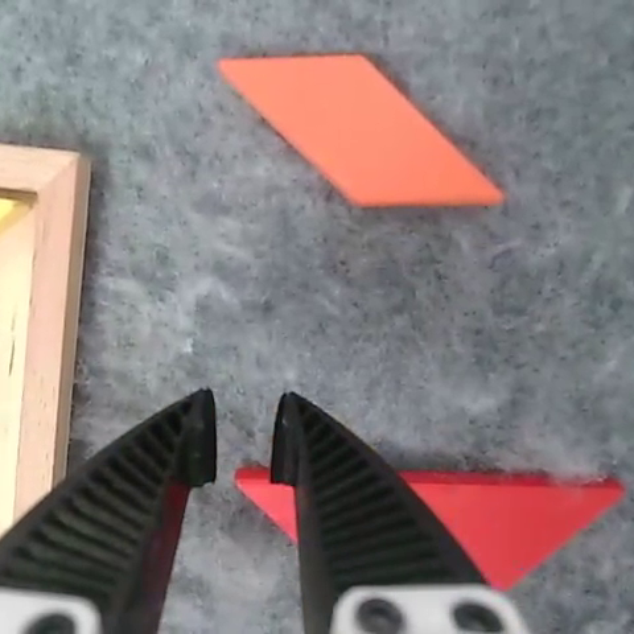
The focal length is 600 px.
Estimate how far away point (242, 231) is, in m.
0.154
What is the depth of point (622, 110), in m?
0.145
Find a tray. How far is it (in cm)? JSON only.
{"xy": [53, 332], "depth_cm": 15.5}
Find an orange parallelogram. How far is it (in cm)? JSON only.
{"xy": [361, 128], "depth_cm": 14.2}
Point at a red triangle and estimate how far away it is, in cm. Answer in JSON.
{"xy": [460, 517], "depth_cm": 15.0}
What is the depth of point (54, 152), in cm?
14.9
